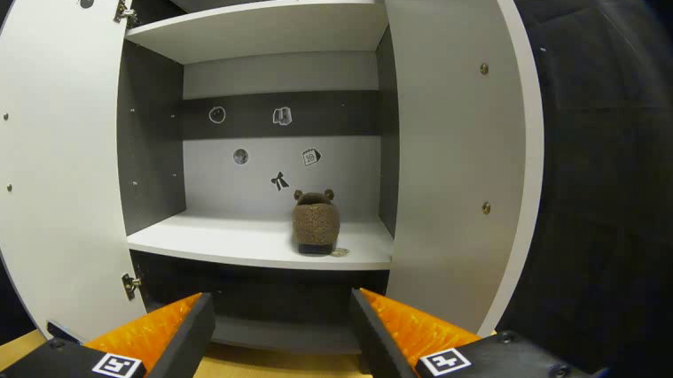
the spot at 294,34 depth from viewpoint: 49.2 centimetres
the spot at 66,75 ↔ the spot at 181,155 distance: 42.4 centimetres
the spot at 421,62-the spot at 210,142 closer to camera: the spot at 421,62
